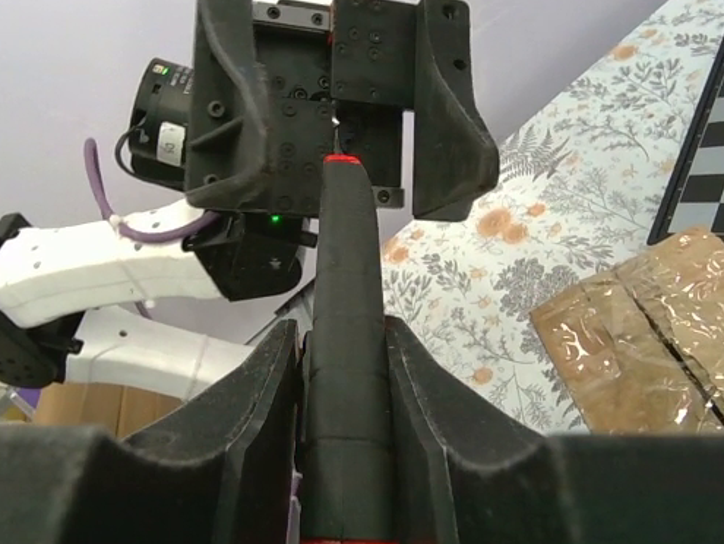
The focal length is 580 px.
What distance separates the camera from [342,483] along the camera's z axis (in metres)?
0.101

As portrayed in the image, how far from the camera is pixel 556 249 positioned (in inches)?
25.28

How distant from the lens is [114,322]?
1.639 feet

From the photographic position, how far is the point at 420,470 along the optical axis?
7.2cm

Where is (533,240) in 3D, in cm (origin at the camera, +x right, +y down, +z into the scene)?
(19.8, -3.7, 67.0)

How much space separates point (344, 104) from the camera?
9.90 inches

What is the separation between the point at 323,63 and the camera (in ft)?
0.835

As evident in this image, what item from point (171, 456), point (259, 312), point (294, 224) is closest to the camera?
point (171, 456)

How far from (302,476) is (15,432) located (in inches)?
3.04

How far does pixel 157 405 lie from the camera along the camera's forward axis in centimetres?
72.8

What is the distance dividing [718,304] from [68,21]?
0.644m

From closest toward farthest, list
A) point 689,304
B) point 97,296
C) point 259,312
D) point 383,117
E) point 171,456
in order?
point 171,456 → point 383,117 → point 689,304 → point 97,296 → point 259,312

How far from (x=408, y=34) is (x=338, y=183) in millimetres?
121

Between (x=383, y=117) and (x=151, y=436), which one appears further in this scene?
(x=383, y=117)

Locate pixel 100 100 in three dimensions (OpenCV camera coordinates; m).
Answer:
(-0.302, -0.198, 0.645)

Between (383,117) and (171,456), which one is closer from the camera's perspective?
(171,456)

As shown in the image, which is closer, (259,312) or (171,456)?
(171,456)

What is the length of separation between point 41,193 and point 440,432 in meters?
0.727

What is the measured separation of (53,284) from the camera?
41.4cm

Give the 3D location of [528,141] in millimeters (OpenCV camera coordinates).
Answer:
(226, -178, 780)

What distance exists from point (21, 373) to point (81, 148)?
305mm

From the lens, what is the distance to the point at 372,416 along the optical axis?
0.363 ft

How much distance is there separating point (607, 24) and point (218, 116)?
30.70 inches
